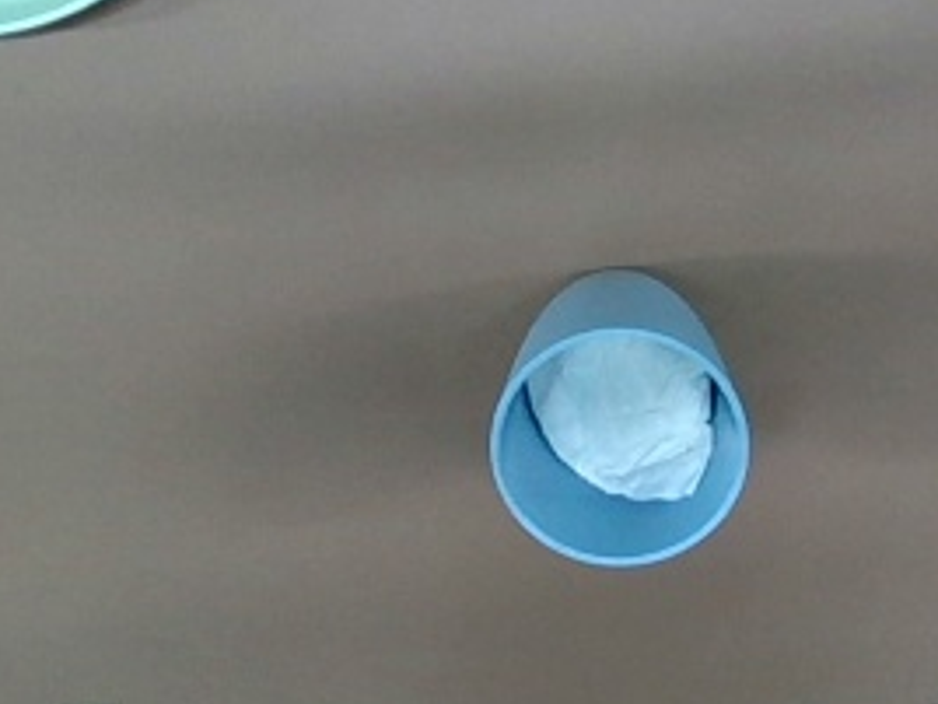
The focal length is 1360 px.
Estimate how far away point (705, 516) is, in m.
0.43
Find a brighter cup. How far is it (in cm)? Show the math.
Pixel: (572, 516)
Opposite edges: (524, 524), (709, 338)
Span in the image = sqrt((709 - 524)^2 + (524 - 338)^2) = 262 px
Physical span ≈ 8.5 cm
Distance = focal length * physical span / span in the image = 1360 * 8.5 / 262 = 44.1 cm
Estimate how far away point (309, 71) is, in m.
0.49
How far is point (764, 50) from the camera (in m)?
0.49
